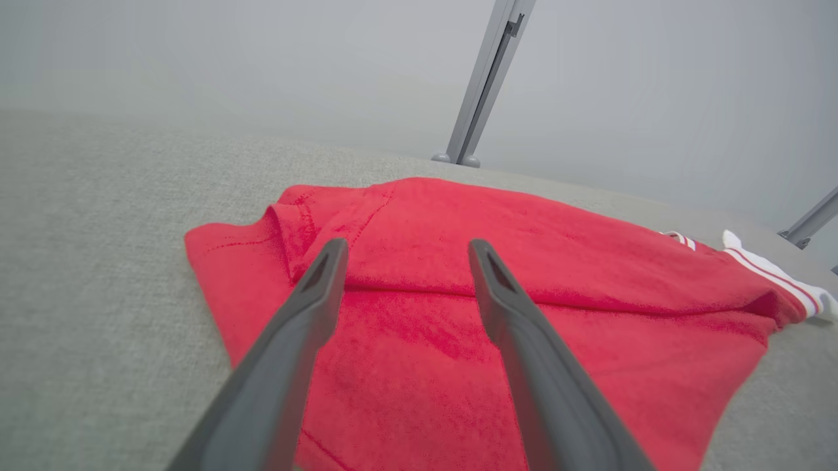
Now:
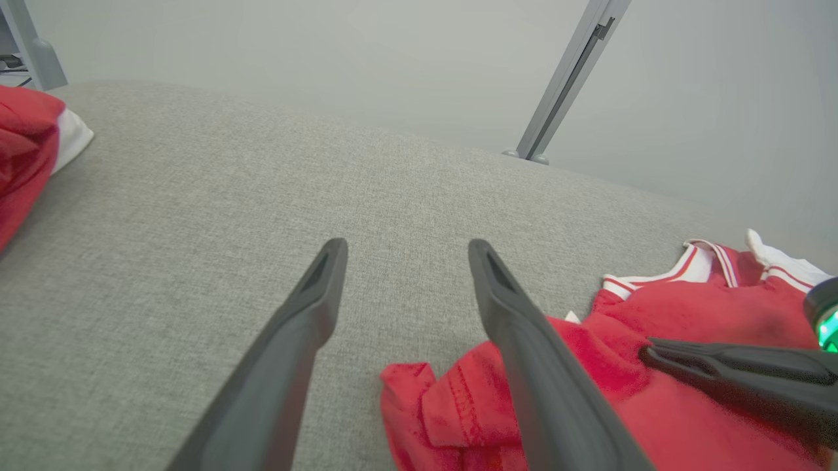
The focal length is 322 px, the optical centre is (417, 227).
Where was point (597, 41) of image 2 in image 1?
[510, 38]
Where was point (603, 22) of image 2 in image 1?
[514, 19]
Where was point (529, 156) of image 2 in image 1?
[459, 158]
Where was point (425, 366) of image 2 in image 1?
hidden
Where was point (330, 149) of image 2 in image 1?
[199, 169]
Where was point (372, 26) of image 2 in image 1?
[275, 32]
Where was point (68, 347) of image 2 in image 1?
out of view
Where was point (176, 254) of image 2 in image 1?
out of view
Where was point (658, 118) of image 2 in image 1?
[578, 111]
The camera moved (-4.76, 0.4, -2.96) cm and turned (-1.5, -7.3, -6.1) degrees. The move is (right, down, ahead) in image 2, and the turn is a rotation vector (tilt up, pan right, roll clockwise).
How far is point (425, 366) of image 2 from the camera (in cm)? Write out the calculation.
In image 1: hidden, so can't triangulate
Estimated depth ≈ 14.3 cm
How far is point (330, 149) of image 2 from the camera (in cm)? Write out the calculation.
In image 1: (199, 169)
Lens distortion: small
Without the rotation = (199, 169) rotated by (1.5, 7.3, 6.1) degrees = (260, 145)
Shift in x = 260 - 330 = -70 px
Pixels from centre = 260 - 417 = -157 px
Depth = (focal length × move right - pixels from centre × move ahead) / shift = (322 × (-4.76) - (-157) × (-2.96)) / (-70) = (-1532.72 - 464.72) / (-70) = -1997.44 / (-70) = 28.5 cm
